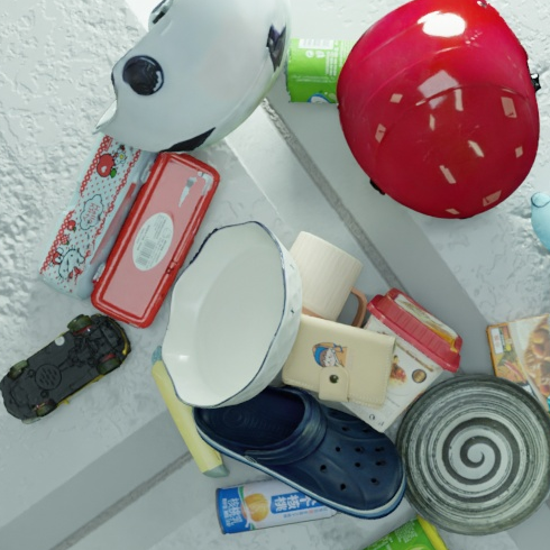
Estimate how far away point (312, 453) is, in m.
1.050
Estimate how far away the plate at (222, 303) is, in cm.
108.8
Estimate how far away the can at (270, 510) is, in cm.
114.1
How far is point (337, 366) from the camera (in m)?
1.051
